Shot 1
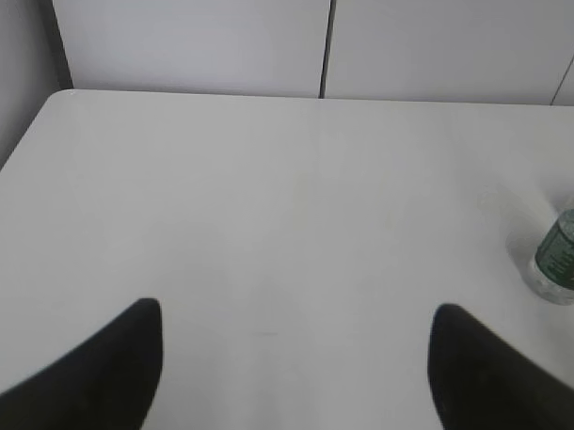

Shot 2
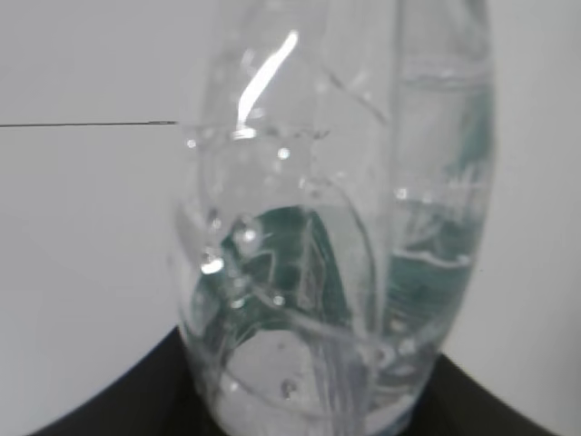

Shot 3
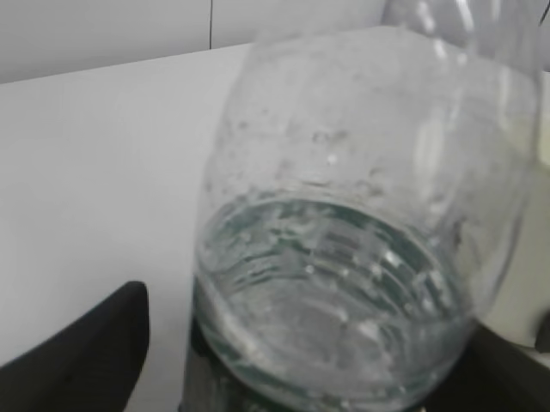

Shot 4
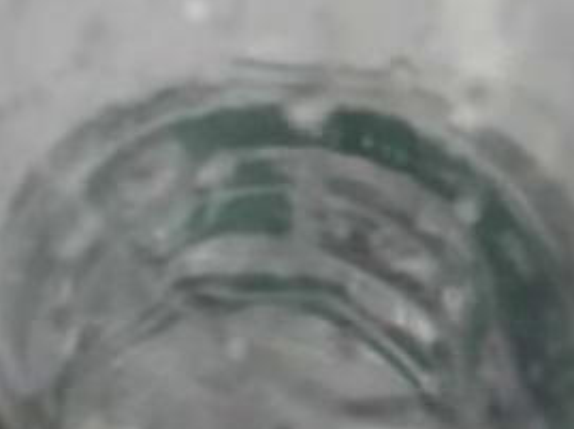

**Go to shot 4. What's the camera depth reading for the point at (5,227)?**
around 22.5 centimeters

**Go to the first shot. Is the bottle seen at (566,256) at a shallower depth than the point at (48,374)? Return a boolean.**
false

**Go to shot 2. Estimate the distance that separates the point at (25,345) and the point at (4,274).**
around 6.1 centimeters

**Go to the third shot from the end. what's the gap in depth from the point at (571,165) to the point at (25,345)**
around 13.7 centimeters

